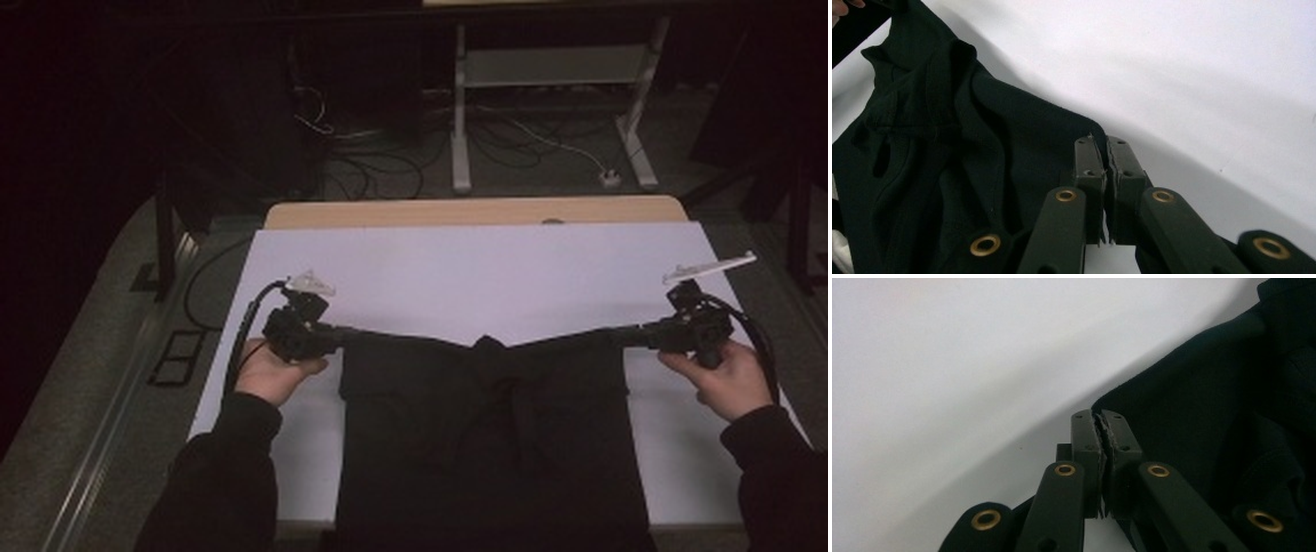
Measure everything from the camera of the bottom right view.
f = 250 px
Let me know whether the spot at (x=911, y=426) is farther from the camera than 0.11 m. Yes.
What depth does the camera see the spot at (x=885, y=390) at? About 0.171 m.
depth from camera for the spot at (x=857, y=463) About 0.151 m.
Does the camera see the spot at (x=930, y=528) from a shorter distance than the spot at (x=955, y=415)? Yes.
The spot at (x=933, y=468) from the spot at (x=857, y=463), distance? About 0.044 m.
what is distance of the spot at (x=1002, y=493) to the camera About 0.154 m.
